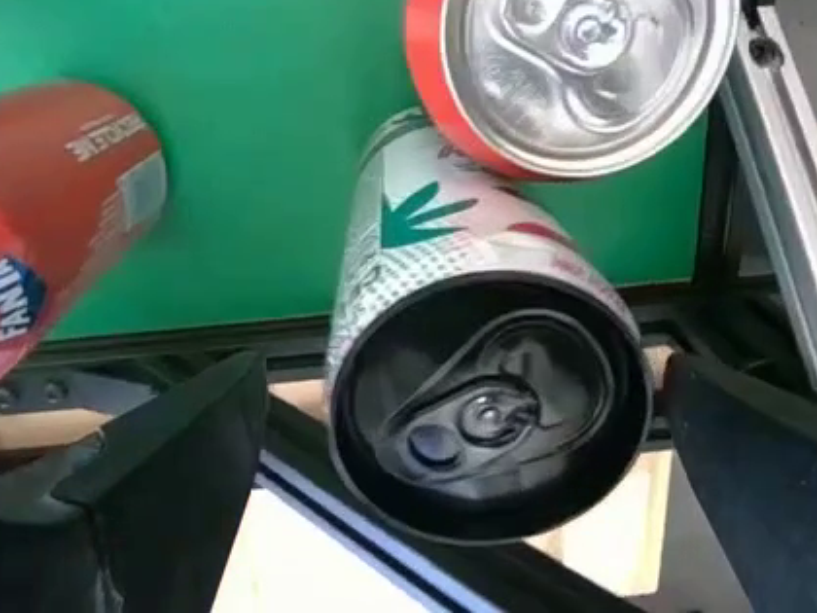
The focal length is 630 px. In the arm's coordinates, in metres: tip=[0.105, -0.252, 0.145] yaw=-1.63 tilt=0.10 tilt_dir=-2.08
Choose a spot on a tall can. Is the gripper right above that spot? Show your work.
Tall can: at (491, 386)
Going straight down, the gripper lands at: (465, 364)
Error right in the image ≈ 0.004 m
Error up in the image ≈ -0.005 m
Image right, in the arm's axes = (cos(yaw), sin(yaw)) = (cos(-1.63), sin(-1.63)) = (-0.059, -0.998)
Image up, in the arm's axes = (-sin(yaw), cos(yaw)) = (0.998, -0.059)
Move = error right × image right + error up × image up = 0.004 × (-0.059, -0.998) + (-0.005) × (0.998, -0.059) = (-0.005, -0.004) m
Goal = tip + move = (0.105, -0.252) + (-0.005, -0.004) = (0.100, -0.256) m
Length of the move = √((-0.005)² + (-0.004)²) = 0.006 m
Lined up (within 0.02 m)? 0.006 < 0.02, so yes
